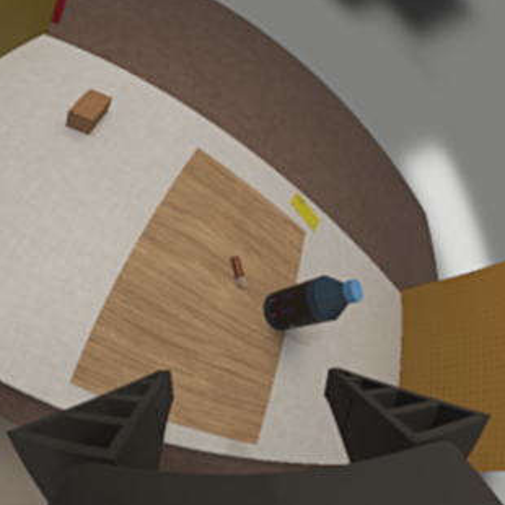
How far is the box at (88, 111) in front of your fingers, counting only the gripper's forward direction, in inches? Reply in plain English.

The fingertips would draw even with the box after a forward move of 9.7 in.

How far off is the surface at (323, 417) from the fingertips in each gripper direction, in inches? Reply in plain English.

My fingers reach the surface at (323, 417) once I move 6.5 in right, 10.6 in down and 11.1 in forward.

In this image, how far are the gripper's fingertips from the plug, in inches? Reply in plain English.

Measured from the fingertips, the plug is 11.7 in away.

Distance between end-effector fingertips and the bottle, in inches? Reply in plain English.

The Euclidean distance from the gripper fingertips to the bottle is 10.1 in.

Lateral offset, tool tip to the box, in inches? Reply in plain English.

The left-right offset of the box with respect to the end effector is 8.1 in left.

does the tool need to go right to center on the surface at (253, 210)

Yes

